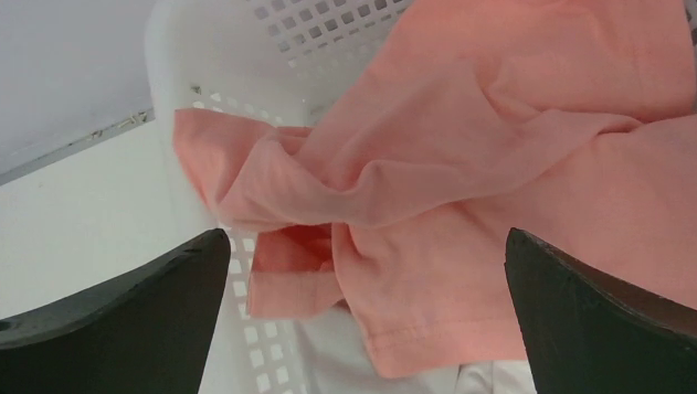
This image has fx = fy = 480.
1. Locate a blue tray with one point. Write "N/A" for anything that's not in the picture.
N/A
